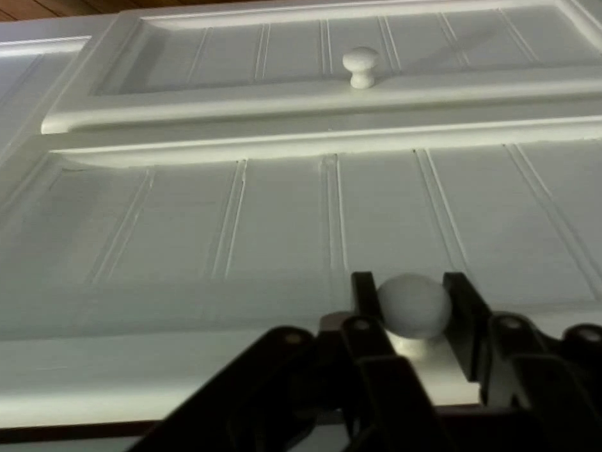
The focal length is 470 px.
Between the white knob seen at x=361, y=65 and the spot at x=183, y=66, what's the distance? I need it in centimetres. Roughly is fine.
~17 centimetres
Does the spot at x=198, y=208 or the white knob seen at x=361, y=65 sit farther from the camera?
the white knob seen at x=361, y=65
How far does the spot at x=554, y=145 lie from the point of view of this shot? I need it in centimetres. Roughly is fine.
~28 centimetres
Which one is deeper in the image, the spot at x=236, y=19 or the spot at x=306, y=83?
the spot at x=236, y=19
In terms of distance to the camera, which is greater: the spot at x=26, y=56 or the spot at x=183, y=66?
the spot at x=26, y=56
